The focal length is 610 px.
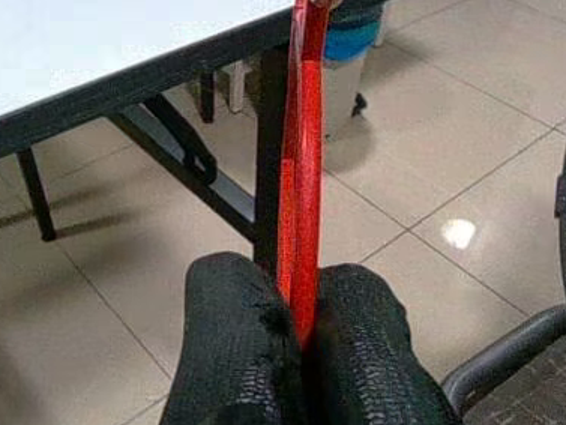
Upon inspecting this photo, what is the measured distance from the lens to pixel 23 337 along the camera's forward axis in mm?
916

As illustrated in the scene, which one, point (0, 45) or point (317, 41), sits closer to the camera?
point (317, 41)

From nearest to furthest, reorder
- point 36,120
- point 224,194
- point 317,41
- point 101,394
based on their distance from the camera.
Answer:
point 317,41
point 36,120
point 224,194
point 101,394

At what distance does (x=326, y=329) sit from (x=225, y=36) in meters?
0.198

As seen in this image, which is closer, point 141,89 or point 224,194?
point 141,89

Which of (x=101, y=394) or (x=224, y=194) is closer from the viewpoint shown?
(x=224, y=194)

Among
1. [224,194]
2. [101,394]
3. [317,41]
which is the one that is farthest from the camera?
[101,394]

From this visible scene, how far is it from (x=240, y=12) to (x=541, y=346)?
0.371 meters

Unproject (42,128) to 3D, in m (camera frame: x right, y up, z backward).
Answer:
(-0.087, 0.030, -0.213)

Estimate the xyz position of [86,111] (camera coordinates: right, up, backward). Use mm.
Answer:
(-74, 37, -221)

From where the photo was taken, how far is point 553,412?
0.447 meters

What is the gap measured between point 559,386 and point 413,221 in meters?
0.745

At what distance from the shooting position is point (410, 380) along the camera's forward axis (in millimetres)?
66

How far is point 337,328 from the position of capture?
7.5cm

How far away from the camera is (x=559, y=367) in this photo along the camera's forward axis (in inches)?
18.77

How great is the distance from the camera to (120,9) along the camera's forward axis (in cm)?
24.7

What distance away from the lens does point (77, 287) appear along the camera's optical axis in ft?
3.252

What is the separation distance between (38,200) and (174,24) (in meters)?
0.889

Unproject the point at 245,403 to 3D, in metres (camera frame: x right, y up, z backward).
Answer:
(-0.004, -0.019, -0.059)

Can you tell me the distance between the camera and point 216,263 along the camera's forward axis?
0.274 feet

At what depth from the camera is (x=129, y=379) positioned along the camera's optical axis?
88.6 cm
